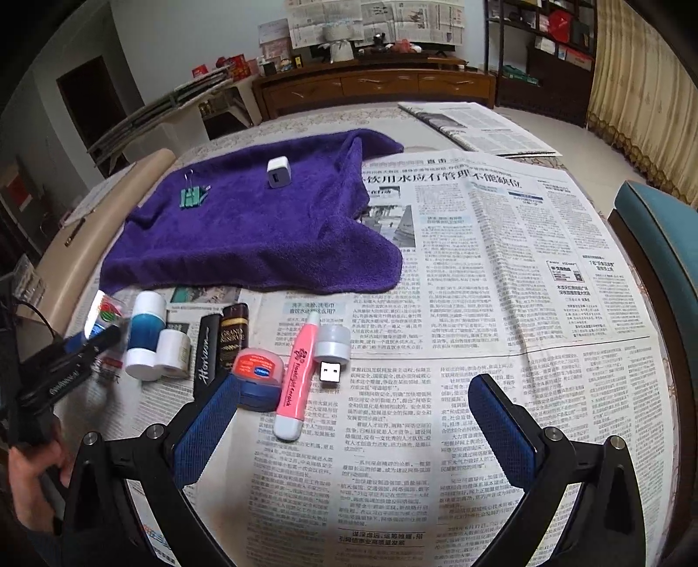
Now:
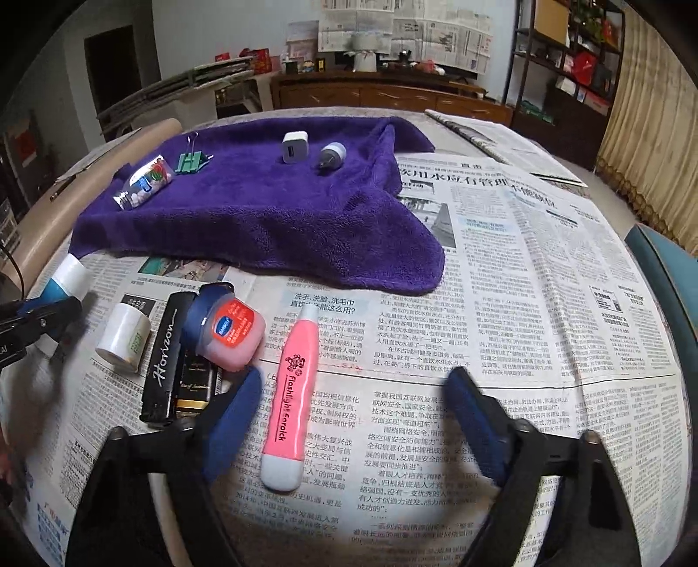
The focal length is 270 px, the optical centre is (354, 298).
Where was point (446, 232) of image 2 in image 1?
[408, 234]
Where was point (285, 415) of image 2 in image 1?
[291, 389]
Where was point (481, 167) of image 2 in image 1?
[445, 161]
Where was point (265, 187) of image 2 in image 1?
[259, 215]
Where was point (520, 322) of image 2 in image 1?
[469, 303]
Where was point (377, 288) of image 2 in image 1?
[351, 291]
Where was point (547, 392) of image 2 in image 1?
[492, 360]
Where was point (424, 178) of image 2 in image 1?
[392, 182]
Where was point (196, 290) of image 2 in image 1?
[220, 312]
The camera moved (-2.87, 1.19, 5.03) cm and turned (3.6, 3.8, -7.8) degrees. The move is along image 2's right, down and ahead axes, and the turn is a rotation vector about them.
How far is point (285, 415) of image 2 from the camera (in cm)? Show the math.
In image 1: (291, 389)
Lens distortion: too large to triangulate
Estimated depth: about 9.7 cm
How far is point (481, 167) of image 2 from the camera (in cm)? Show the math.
In image 1: (445, 161)
Lens distortion: too large to triangulate
Estimated depth: about 25.0 cm
